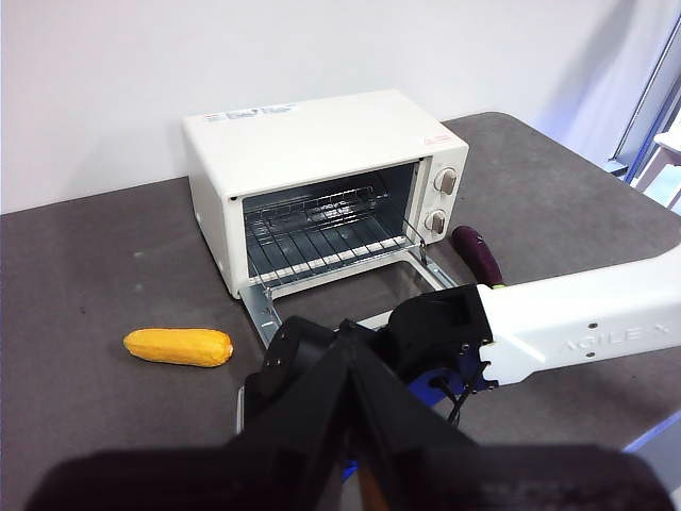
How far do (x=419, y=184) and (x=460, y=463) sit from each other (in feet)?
2.143

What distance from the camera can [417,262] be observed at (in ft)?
2.436

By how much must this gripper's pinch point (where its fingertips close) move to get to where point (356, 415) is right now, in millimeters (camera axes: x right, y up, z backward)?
(1, -6, 14)

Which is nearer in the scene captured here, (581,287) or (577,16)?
(581,287)

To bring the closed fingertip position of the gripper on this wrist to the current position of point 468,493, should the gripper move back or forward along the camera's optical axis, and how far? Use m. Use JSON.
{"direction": "back", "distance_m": 0.072}

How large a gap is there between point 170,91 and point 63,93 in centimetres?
16.0

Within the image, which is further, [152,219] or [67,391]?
[152,219]

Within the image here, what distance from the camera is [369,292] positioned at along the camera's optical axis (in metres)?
0.733

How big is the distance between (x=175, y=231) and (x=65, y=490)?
2.623 feet

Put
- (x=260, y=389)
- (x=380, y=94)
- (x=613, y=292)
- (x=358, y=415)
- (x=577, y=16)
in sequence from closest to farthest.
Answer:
(x=358, y=415) < (x=613, y=292) < (x=260, y=389) < (x=380, y=94) < (x=577, y=16)

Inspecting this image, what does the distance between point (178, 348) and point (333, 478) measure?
1.766 feet

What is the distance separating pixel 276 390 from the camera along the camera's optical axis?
360 millimetres

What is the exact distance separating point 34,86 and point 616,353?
822 millimetres

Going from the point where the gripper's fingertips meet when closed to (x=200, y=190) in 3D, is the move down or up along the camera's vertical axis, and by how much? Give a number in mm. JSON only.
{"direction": "up", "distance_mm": 122}

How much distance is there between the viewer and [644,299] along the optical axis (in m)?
0.355

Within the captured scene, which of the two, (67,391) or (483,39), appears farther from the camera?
(483,39)

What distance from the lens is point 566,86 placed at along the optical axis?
4.493 feet

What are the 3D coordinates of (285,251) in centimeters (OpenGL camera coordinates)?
(-9.6, 0.7, -73.4)

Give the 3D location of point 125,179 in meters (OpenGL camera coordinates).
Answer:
(-0.403, 0.139, -0.876)

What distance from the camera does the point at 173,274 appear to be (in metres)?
0.734

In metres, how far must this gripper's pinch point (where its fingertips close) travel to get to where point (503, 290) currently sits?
0.289

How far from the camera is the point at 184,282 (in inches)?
28.43

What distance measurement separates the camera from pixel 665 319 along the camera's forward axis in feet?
1.193

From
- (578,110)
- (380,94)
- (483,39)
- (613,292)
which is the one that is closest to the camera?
(613,292)

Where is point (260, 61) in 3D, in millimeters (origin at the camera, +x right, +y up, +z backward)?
(-158, 350, -869)

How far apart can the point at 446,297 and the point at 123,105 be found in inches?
26.39

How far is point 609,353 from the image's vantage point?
38.2 cm
